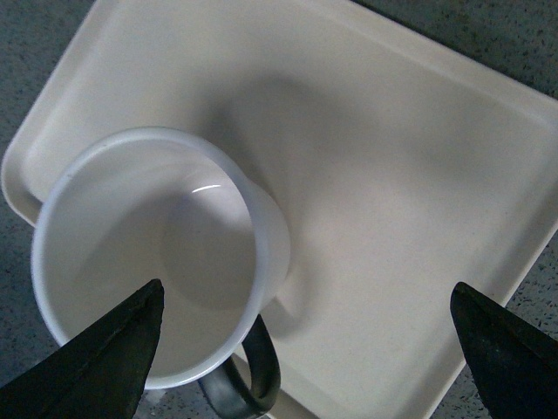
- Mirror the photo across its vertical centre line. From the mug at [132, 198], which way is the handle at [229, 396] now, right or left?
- Left.
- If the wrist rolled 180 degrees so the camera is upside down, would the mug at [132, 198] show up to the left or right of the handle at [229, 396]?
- Right.
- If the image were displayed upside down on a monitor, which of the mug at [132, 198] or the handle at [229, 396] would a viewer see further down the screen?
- The mug.
